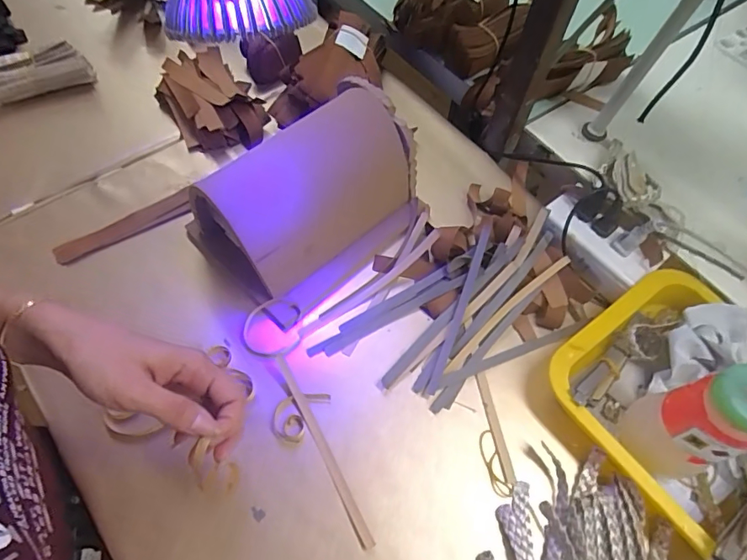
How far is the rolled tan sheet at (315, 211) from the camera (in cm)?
45.6
